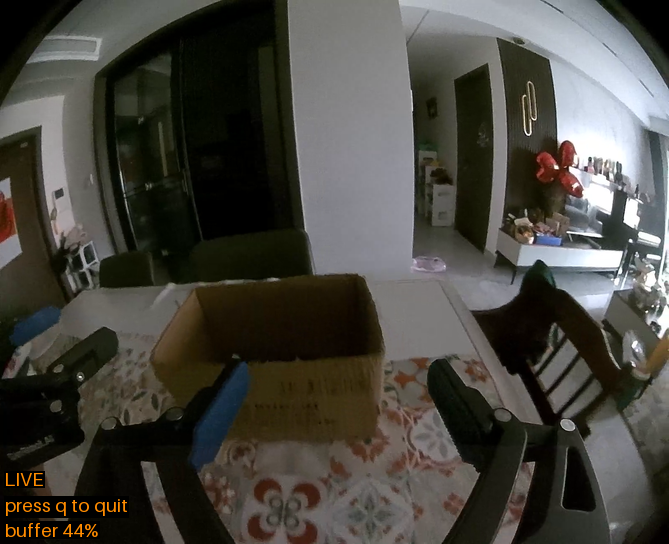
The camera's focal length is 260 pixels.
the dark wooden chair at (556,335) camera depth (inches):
16
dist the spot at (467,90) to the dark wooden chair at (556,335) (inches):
120
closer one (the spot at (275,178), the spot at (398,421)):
spot at (398,421)
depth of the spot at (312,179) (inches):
48
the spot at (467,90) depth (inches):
80
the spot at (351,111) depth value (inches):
41
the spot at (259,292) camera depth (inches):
13
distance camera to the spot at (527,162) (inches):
66
